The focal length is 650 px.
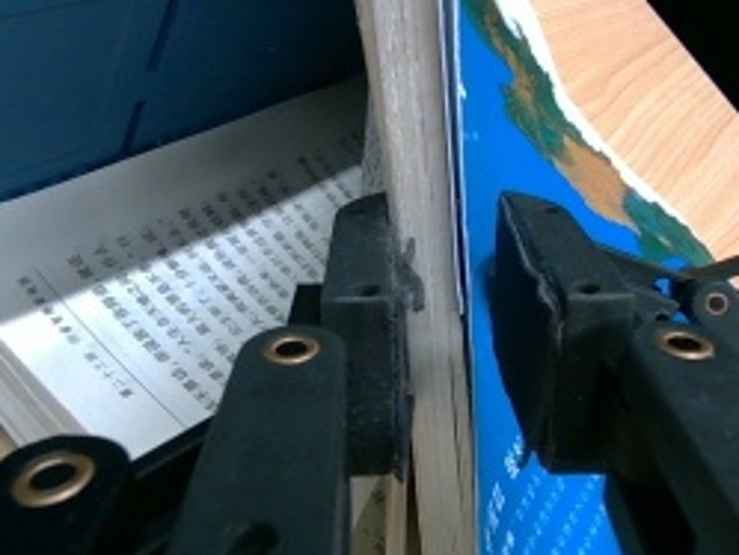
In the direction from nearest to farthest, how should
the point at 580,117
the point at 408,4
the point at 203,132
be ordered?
the point at 408,4, the point at 203,132, the point at 580,117

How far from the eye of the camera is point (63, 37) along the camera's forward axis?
0.413 feet

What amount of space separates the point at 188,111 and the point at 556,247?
0.13m

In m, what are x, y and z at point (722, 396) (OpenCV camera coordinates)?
(0.037, 0.012, 0.065)

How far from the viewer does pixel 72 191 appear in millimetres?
171

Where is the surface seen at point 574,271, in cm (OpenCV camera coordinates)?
(2.7, -0.1, 8.4)

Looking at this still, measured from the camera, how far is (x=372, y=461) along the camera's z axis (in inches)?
3.23

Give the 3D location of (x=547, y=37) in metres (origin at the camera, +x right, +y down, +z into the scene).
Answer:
(0.104, -0.140, 0.367)

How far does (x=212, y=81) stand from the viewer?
180 millimetres

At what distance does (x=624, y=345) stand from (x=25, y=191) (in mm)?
150

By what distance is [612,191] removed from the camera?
1.051ft

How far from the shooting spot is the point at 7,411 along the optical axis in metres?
0.15

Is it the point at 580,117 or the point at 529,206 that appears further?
the point at 580,117

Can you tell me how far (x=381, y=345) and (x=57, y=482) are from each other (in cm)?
3.8

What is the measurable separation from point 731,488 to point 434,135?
0.202ft

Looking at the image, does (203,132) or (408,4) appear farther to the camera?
(203,132)

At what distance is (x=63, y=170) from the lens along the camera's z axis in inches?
6.66

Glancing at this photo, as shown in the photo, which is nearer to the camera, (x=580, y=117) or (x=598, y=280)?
(x=598, y=280)

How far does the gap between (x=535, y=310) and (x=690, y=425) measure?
0.03 meters

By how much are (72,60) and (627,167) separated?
29.5cm

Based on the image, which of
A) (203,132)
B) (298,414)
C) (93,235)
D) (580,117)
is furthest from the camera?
(580,117)

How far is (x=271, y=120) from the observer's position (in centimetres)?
21.8

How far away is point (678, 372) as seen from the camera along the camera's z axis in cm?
6.9
